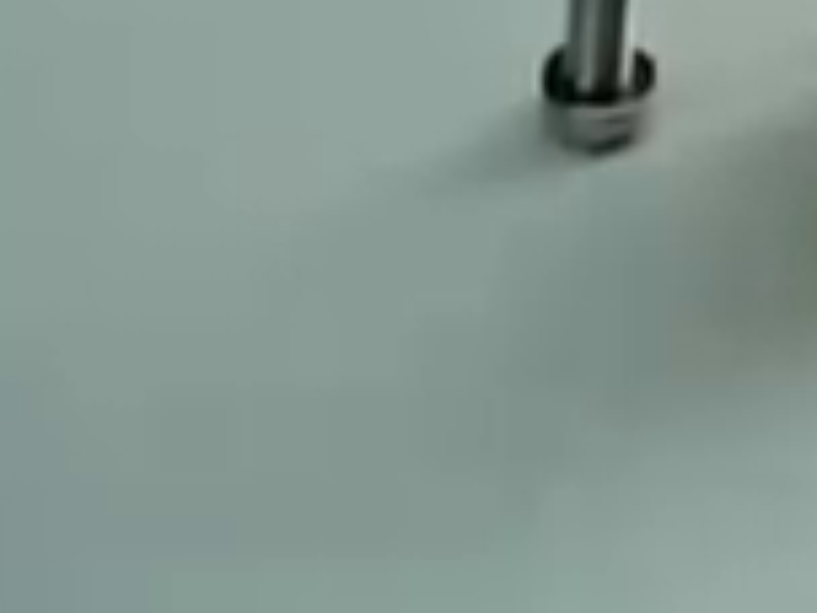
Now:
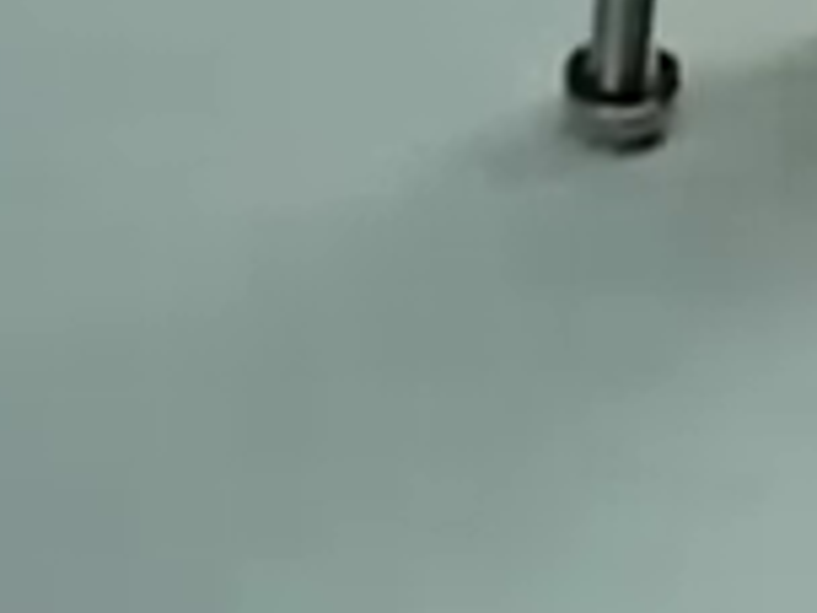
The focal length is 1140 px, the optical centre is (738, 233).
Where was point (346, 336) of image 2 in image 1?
[327, 339]
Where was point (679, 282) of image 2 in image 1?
[659, 283]
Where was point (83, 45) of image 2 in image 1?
[63, 51]
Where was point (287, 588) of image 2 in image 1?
[271, 592]
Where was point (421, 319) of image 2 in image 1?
[402, 323]
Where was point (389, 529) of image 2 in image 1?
[372, 532]
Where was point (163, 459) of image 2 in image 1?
[147, 464]
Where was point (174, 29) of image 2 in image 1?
[154, 34]
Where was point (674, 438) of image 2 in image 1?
[654, 438]
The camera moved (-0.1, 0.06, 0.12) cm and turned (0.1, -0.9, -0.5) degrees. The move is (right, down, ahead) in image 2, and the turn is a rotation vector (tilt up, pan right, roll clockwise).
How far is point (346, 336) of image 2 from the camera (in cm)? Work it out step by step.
Same point in image 1: (327, 339)
Lens distortion: too large to triangulate
Depth ≈ 29.2 cm
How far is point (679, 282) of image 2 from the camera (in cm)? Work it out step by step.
Same point in image 1: (659, 283)
Lens distortion: small
Corrected for the turn = (659, 283) rotated by (-0.1, 0.9, 0.5) degrees = (677, 284)
Shift in x = 677 − 679 = -2 px, too small to triangulate
Depth ≈ 31.8 cm
